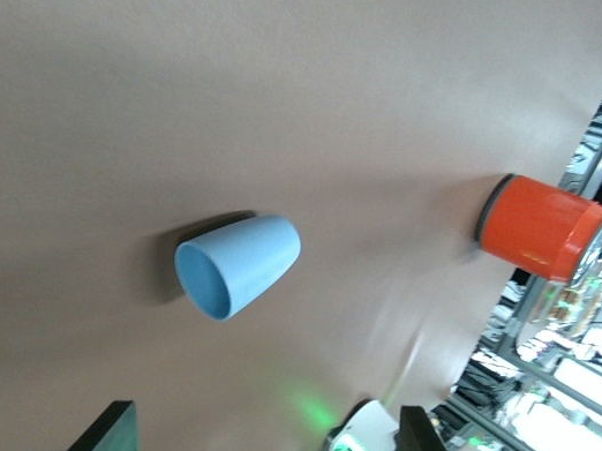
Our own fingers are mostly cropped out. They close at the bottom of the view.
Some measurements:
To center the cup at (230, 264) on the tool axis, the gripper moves 0.046 metres to the left and 0.040 metres up.
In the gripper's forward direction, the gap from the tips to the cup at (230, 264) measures 0.220 metres.
